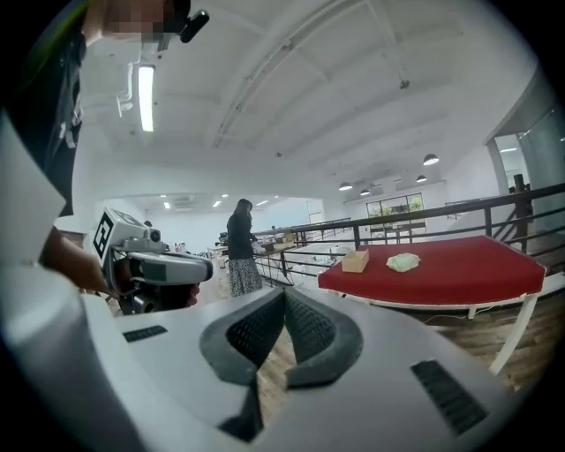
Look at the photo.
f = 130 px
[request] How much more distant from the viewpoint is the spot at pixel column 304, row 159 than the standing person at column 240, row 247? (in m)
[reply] Approx. 3.33 m.
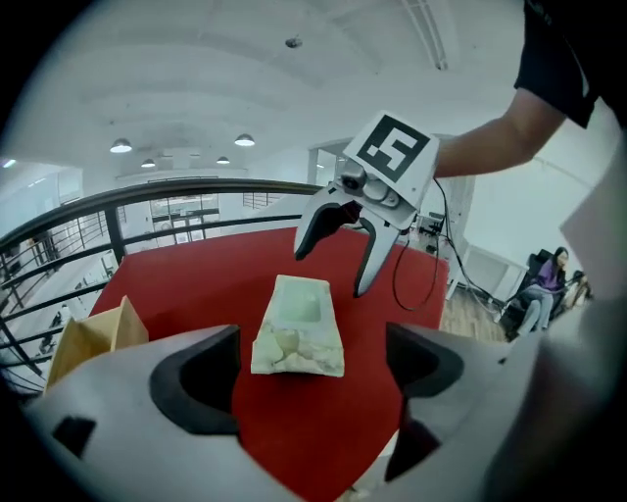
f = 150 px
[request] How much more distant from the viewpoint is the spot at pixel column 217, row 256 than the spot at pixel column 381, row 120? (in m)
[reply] Approx. 0.36 m.
